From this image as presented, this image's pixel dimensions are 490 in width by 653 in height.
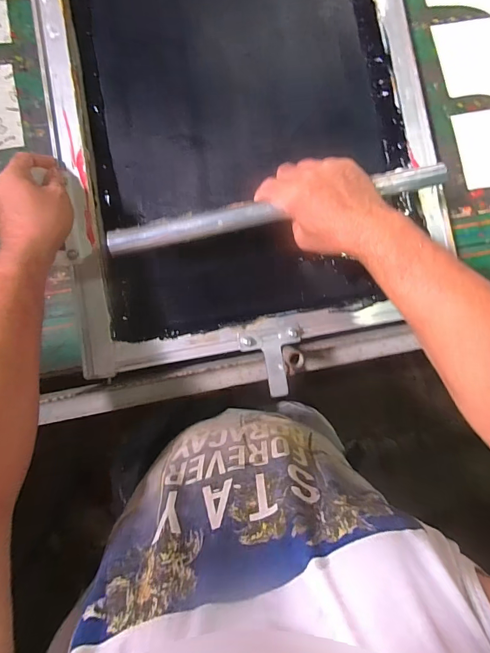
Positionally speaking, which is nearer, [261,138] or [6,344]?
[6,344]

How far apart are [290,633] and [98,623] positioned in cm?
11.8

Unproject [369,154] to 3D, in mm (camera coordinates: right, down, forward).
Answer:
(189, -264, 518)

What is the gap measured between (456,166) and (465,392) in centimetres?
38.9

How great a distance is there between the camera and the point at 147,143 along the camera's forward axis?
19.05 inches

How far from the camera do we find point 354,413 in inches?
29.01

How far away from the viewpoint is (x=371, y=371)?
727 millimetres

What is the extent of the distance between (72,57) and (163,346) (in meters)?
0.43

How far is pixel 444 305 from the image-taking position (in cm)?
33.4

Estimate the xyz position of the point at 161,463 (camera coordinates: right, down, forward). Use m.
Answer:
(-0.094, 0.145, 0.437)

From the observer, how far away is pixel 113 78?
46.8cm

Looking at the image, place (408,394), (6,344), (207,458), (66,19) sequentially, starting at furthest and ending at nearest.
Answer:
(408,394) > (66,19) > (207,458) > (6,344)

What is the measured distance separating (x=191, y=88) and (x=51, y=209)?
282mm

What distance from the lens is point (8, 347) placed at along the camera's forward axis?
328 millimetres

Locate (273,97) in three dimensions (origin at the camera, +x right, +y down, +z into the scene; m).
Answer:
(0.042, -0.345, 0.495)

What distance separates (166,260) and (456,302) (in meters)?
0.35

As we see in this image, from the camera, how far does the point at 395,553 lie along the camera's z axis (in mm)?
243

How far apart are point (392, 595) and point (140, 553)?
0.18 meters

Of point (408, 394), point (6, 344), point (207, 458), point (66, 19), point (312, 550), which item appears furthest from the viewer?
point (408, 394)

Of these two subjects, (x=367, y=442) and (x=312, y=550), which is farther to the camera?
(x=367, y=442)

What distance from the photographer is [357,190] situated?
0.37m

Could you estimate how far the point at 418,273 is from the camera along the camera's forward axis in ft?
1.12

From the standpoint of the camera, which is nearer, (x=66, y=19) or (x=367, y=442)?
(x=66, y=19)
